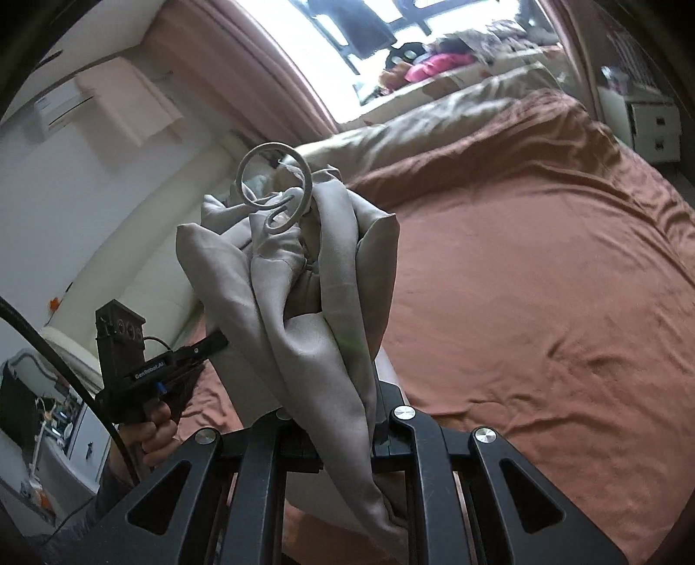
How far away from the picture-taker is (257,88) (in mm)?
1235

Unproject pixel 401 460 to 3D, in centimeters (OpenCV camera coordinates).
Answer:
(1.7, 5.0, 6.7)

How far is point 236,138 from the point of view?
5.089 ft

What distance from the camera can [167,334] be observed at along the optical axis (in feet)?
3.29

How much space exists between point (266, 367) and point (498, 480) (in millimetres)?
70

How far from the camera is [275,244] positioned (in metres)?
0.09

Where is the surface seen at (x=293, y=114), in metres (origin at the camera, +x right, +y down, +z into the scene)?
(-0.318, -1.085, 1.364)

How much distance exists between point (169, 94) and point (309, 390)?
195.9cm

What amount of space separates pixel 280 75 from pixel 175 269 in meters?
1.23

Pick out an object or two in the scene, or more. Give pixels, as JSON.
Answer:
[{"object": "tan duvet", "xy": [456, 113]}, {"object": "pale metal ring", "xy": [273, 183]}]

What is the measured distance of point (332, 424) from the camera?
6.7 centimetres

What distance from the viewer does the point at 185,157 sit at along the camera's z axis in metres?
1.36

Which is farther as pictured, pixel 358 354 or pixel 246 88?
pixel 246 88

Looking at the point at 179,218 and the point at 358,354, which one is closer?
the point at 358,354

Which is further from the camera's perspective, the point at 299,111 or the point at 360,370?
the point at 299,111

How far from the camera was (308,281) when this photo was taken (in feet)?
0.31

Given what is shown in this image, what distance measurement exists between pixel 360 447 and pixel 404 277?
0.51 m

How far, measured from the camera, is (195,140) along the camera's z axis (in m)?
1.43
